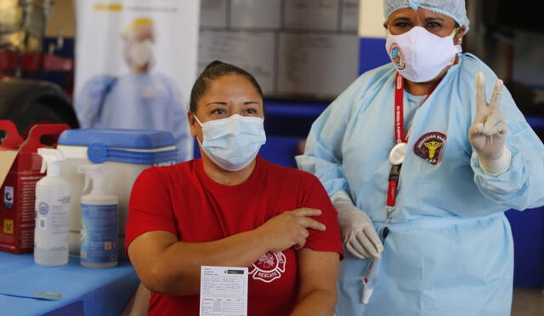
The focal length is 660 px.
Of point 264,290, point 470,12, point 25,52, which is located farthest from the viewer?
point 470,12

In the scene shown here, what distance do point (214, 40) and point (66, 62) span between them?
3.52ft

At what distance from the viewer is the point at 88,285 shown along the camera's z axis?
1.62 m

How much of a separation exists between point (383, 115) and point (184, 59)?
2.68 metres

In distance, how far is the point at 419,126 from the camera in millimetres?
1769

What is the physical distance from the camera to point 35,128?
6.41 feet

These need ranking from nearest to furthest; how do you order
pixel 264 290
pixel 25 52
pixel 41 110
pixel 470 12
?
pixel 264 290
pixel 41 110
pixel 25 52
pixel 470 12

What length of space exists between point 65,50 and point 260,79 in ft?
6.14

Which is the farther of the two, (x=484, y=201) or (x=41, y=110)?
(x=41, y=110)

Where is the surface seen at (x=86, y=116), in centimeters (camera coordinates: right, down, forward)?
(-121, -27, 434)

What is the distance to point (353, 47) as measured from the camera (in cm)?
468

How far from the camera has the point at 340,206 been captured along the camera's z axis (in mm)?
1799

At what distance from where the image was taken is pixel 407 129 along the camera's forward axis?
5.99ft

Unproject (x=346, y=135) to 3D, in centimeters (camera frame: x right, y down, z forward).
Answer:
(21, -6, 191)

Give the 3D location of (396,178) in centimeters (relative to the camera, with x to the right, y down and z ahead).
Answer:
(33, 5, 178)

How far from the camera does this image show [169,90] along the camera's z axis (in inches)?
170

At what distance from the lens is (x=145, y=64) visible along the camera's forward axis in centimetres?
436

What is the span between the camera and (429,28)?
1792 millimetres

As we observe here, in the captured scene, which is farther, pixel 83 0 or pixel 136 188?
pixel 83 0

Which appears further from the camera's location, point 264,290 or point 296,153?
point 296,153

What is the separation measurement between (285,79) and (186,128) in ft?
2.97

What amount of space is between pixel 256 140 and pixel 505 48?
3.50 m

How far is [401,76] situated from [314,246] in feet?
1.97
